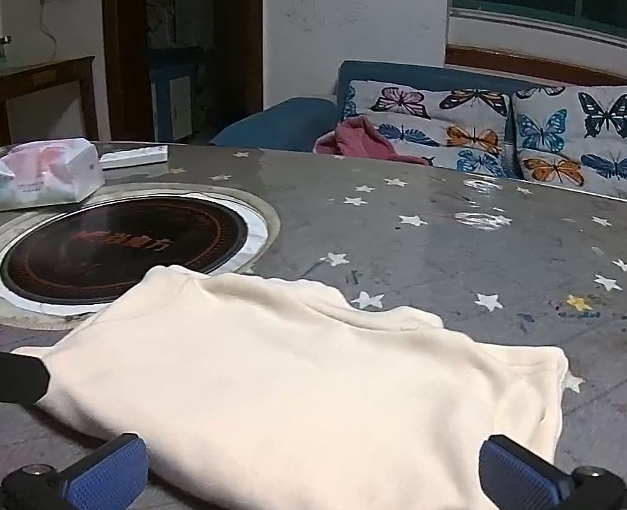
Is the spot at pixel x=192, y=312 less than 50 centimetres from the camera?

yep

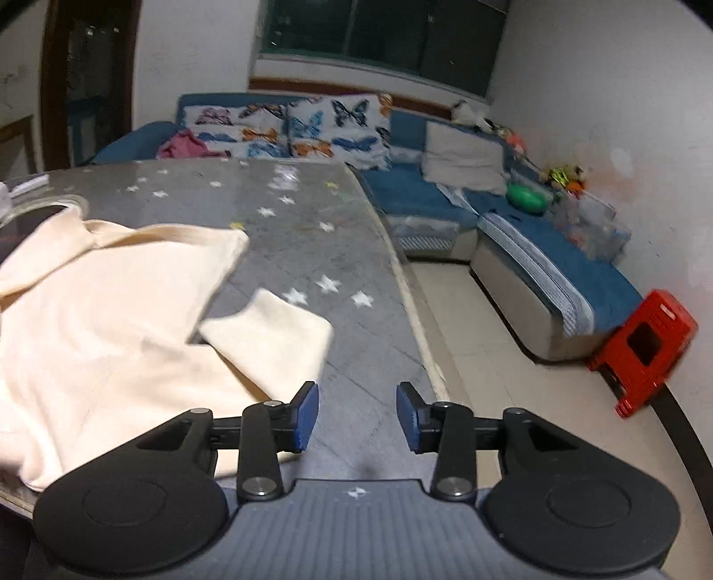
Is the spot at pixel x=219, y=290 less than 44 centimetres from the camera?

yep

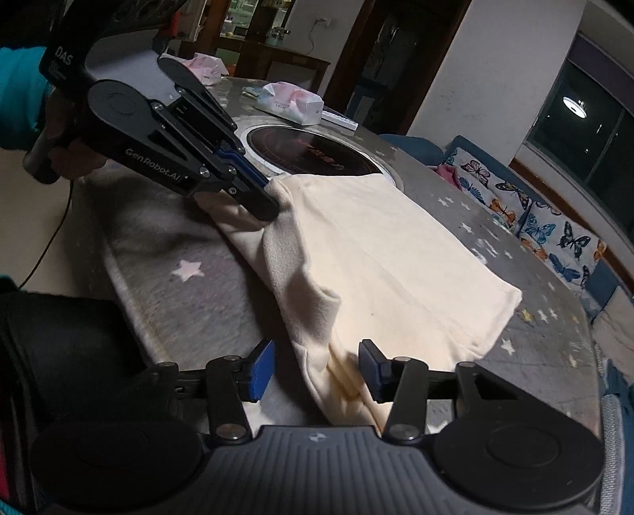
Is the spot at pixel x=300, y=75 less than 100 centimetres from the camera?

nope

